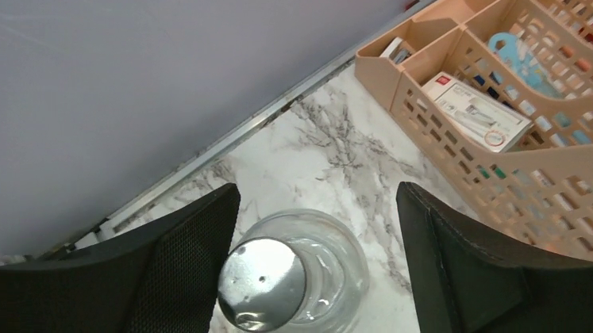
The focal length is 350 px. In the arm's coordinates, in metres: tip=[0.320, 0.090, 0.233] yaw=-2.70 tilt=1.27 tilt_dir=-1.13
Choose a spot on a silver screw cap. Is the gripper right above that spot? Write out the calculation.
Silver screw cap: pixel (296, 277)
Where the gripper would land: (323, 219)
Error right in the image ≈ -0.006 m
Error up in the image ≈ -0.037 m
Image right, in the arm's axes = (cos(yaw), sin(yaw)) = (cos(-2.70), sin(-2.70)) = (-0.904, -0.427)
Image up, in the arm's axes = (-sin(yaw), cos(yaw)) = (0.427, -0.904)
Move = error right * image right + error up * image up = -0.006 * (-0.904, -0.427) + (-0.037) * (0.427, -0.904) = (-0.010, 0.036) m
Goal = tip + move = (0.320, 0.090) + (-0.010, 0.036) = (0.310, 0.126) m
Distance to move = sqrt((-0.010)^2 + 0.036^2) = 0.037 m
Lined up (within 0.02 m)? 0.037 >= 0.02, so no
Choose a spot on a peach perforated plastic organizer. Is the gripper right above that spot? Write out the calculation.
Peach perforated plastic organizer: pixel (550, 151)
Where the gripper would land: (323, 219)
Error right in the image ≈ 0.145 m
Error up in the image ≈ 0.040 m
Image right, in the arm's axes = (cos(yaw), sin(yaw)) = (cos(-2.70), sin(-2.70)) = (-0.904, -0.427)
Image up, in the arm's axes = (-sin(yaw), cos(yaw)) = (0.427, -0.904)
Move = error right * image right + error up * image up = 0.145 * (-0.904, -0.427) + 0.040 * (0.427, -0.904) = (-0.114, -0.098) m
Goal = tip + move = (0.320, 0.090) + (-0.114, -0.098) = (0.206, -0.008) m
Distance to move = sqrt((-0.114)^2 + (-0.098)^2) = 0.150 m
Lined up (within 0.02 m)? 0.150 >= 0.02, so no
